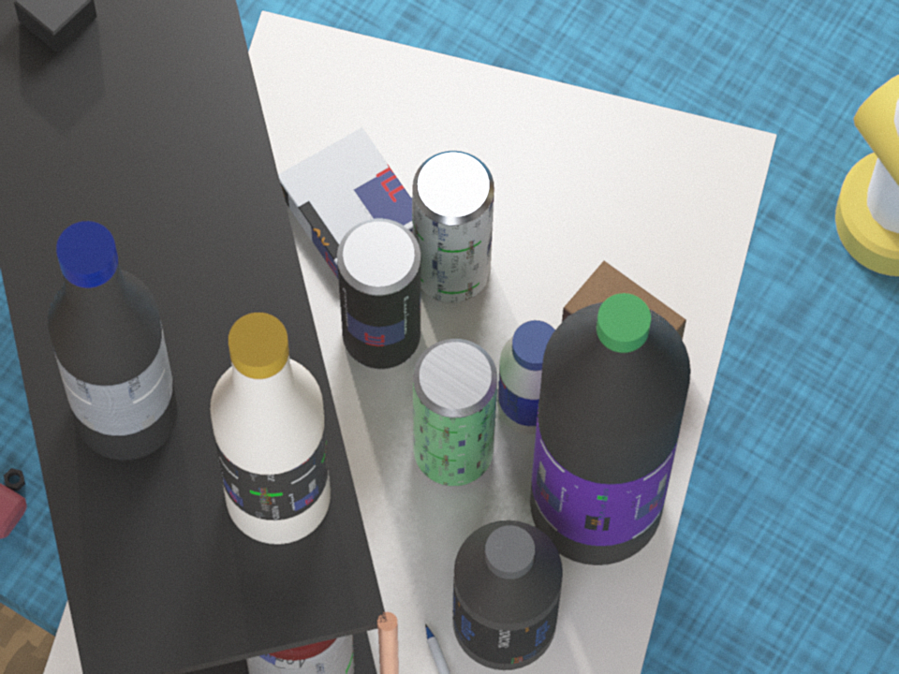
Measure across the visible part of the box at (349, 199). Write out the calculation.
True span ≈ 7.3 cm
Edges: (303, 229), (394, 172)
Span in the image = sqrt((394 - 303)^2 + (229 - 172)^2) = 107 px
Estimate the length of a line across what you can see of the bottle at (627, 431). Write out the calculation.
True span ≈ 8.6 cm
Edges: (536, 422), (678, 436)
Span in the image = sqrt((678 - 536)^2 + (436 - 422)^2) = 143 px
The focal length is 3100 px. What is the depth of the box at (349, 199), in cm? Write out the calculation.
Depth = focal length * true span / span in the image = 3100 * 7.3 / 107 = 211.5 cm
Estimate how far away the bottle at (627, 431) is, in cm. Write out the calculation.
Depth = focal length * true span / span in the image = 3100 * 8.6 / 143 = 186.4 cm
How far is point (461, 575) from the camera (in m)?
1.910
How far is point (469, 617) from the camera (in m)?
1.924
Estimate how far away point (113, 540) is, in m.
1.768
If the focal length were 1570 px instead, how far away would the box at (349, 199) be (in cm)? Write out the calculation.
Depth = focal length * true span / span in the image = 1570 * 7.3 / 107 = 107.1 cm
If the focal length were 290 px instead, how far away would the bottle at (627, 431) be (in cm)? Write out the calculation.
Depth = focal length * true span / span in the image = 290 * 8.6 / 143 = 17.4 cm
